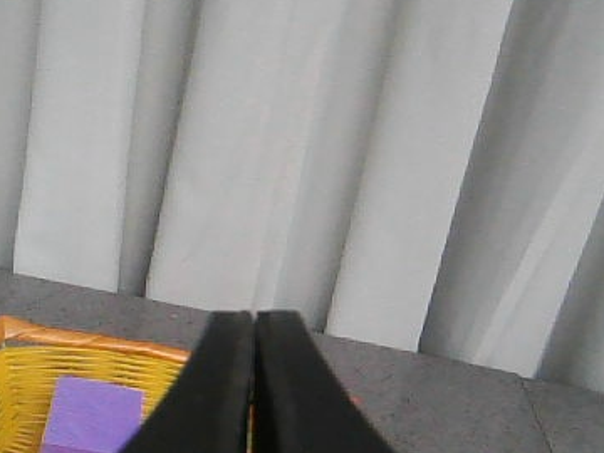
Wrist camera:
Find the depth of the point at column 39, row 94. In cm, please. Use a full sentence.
The distance between the lens and the point at column 39, row 94 is 73.4 cm.
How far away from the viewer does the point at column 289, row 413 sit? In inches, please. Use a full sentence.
The distance from the camera to the point at column 289, row 413 is 3.4 in.
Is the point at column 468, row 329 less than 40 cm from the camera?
no
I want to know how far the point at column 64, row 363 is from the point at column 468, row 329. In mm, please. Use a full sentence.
The distance separating the point at column 64, row 363 and the point at column 468, row 329 is roughly 412 mm.
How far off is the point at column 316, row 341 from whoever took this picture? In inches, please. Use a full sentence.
From the lens, the point at column 316, row 341 is about 32.3 in away.
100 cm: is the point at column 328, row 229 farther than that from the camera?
no
